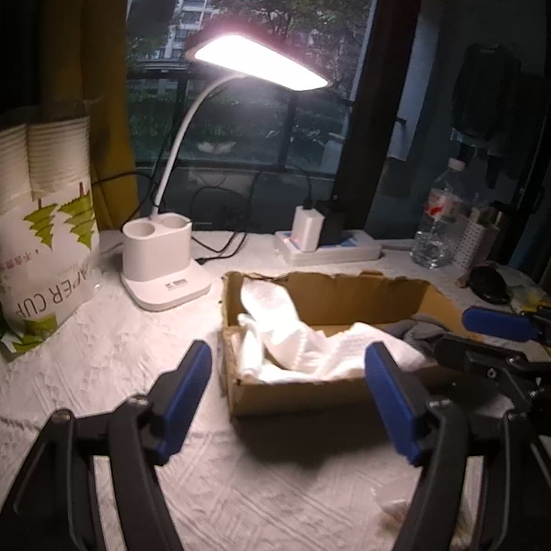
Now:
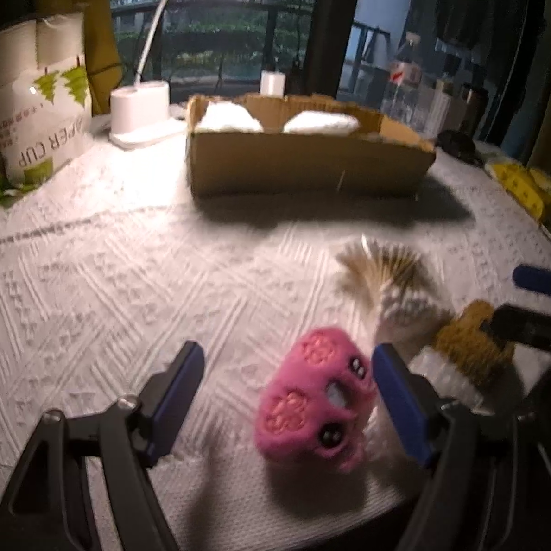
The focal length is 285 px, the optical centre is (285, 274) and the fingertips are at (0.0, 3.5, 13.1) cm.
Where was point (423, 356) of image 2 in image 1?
out of view
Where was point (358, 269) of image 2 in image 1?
[399, 516]
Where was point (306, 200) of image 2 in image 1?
[350, 421]
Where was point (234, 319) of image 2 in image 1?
out of view
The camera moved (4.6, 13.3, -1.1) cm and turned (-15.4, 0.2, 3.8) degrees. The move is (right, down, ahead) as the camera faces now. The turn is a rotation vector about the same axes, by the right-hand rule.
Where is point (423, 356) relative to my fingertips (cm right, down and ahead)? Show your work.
In image 1: out of view, so can't triangulate
Estimated depth ≈ 14.1 cm
Right of the camera ≈ 7.7 cm
Down from the camera ≈ 4.6 cm
Offset = (right, down, depth) - fingertips = (7.7, 4.6, 14.1) - (0.0, 3.5, 13.1) = (7.7, 1.1, 1.0) cm
Would the fingertips close on that exact spot? no
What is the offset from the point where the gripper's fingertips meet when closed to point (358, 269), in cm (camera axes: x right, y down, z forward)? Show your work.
In image 1: (399, 516)
Lens distortion: too large to triangulate
Estimated depth ≈ 18.4 cm
Right of the camera = (x - centre x) × depth / focal length = (358 - 285) × 18.4 / 285 = 4.7 cm
Down from the camera = (y - centre y) × depth / focal length = (269 - 274) × 18.4 / 285 = -0.3 cm
Offset = (right, down, depth) - fingertips = (4.7, -0.3, 18.4) - (0.0, 3.5, 13.1) = (4.7, -3.8, 5.3) cm
Would the fingertips close on that exact spot? no
